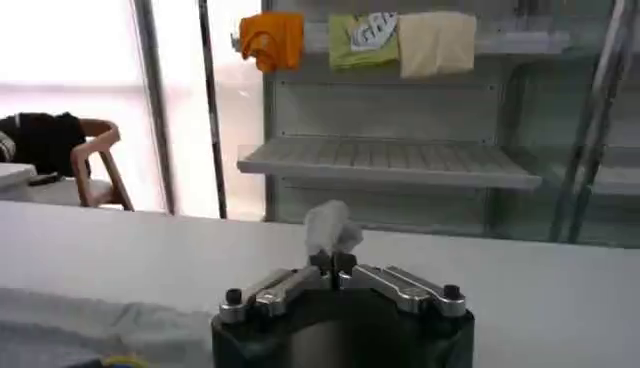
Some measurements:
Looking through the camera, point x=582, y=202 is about 3 feet away.
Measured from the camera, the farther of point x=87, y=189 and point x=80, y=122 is point x=80, y=122.
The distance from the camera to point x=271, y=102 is 4 feet.
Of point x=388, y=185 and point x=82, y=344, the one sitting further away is point x=388, y=185.
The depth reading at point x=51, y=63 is 6 feet.
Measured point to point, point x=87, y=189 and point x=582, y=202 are 6 feet apart.
